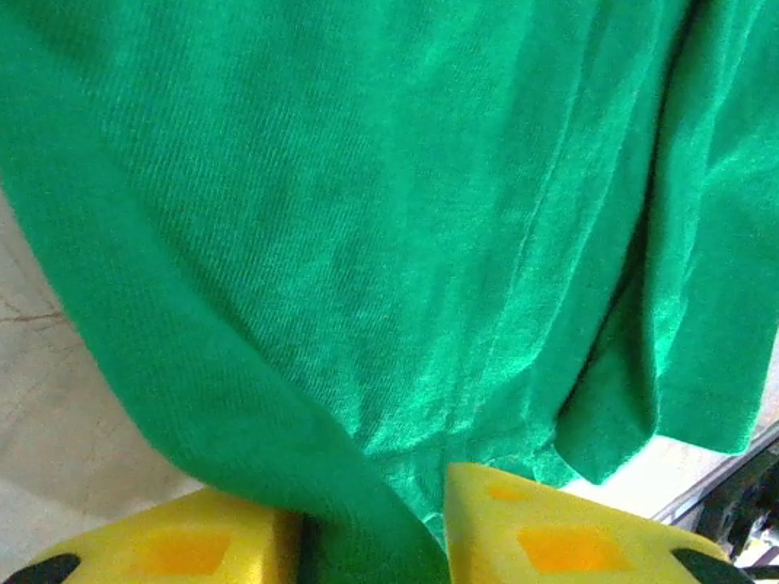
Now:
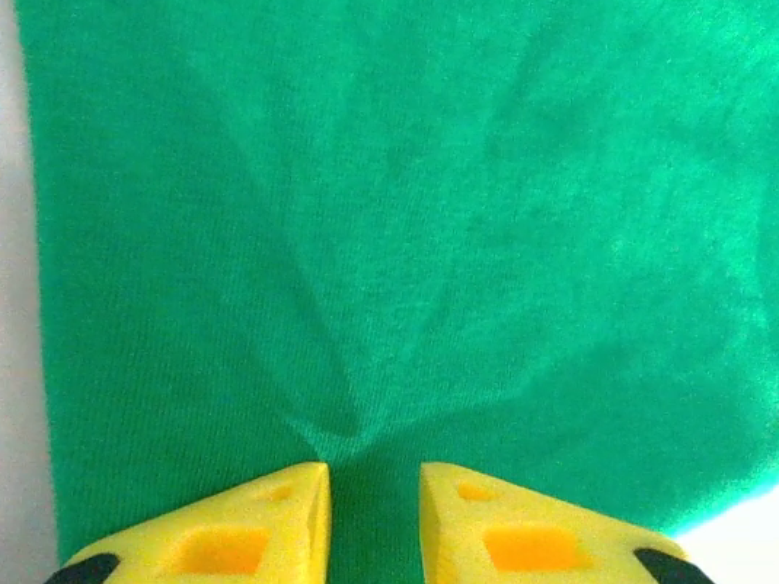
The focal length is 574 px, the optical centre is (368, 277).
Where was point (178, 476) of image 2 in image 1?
moved
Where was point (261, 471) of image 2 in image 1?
moved
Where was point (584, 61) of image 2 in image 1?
out of view
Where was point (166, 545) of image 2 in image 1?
on the gripper
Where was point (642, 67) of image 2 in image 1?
out of view
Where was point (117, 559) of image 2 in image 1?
on the gripper
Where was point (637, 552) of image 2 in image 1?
on the gripper
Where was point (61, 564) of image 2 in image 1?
on the gripper
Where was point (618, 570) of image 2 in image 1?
on the gripper
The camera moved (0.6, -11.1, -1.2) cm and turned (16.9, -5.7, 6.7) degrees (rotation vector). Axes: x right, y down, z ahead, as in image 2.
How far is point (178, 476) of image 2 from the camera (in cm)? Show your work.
In image 1: it moved, so can't triangulate
Estimated depth ≈ 8.1 cm
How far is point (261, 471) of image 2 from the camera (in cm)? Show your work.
In image 1: it moved, so can't triangulate
Estimated depth ≈ 8.8 cm
